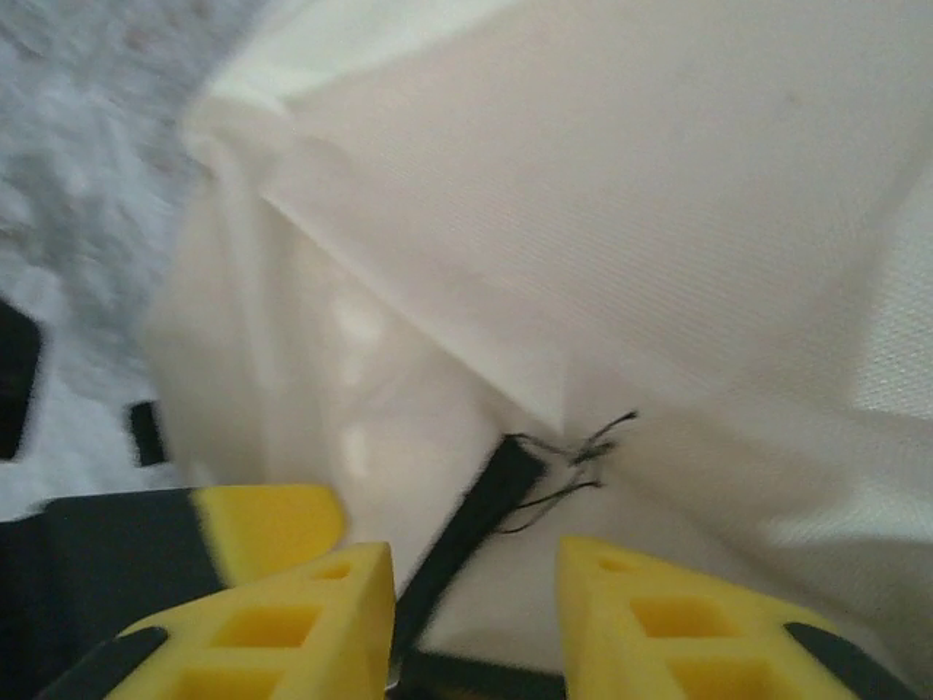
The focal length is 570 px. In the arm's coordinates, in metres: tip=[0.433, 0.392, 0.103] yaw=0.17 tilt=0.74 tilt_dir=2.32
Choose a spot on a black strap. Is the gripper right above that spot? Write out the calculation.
Black strap: at (467, 533)
Spot straight below the gripper: (556, 528)
Error right in the picture ≈ -0.023 m
Error up in the picture ≈ -0.001 m
Picture right, in the arm's axes = (cos(yaw), sin(yaw)) = (cos(0.17), sin(0.17)) = (0.986, 0.169)
Picture up, in the arm's axes = (-sin(yaw), cos(yaw)) = (-0.169, 0.986)
Move = error right * picture right + error up * picture up = -0.023 * (0.986, 0.169) + (-0.001) * (-0.169, 0.986) = (-0.023, -0.005) m
Target = tip + move = (0.433, 0.392) + (-0.023, -0.005) = (0.410, 0.387) m
Length of the move = sqrt((-0.023)^2 + (-0.005)^2) = 0.024 m
Lined up (within 0.02 m)? 0.024 >= 0.02, so no
